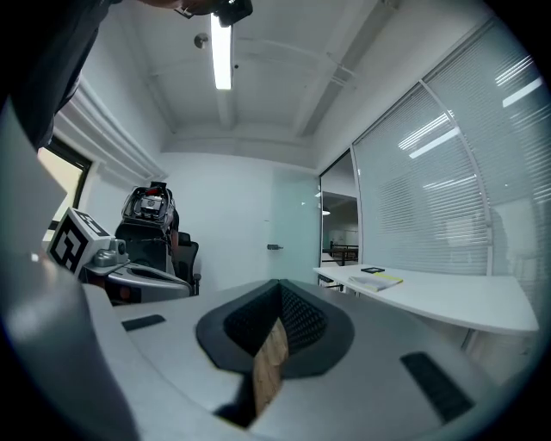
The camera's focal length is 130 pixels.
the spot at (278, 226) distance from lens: 7 ft.
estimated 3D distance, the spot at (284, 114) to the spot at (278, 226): 7 ft.
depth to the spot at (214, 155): 7 ft.
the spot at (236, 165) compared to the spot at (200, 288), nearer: The spot at (200, 288).
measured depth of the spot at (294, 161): 8 ft.
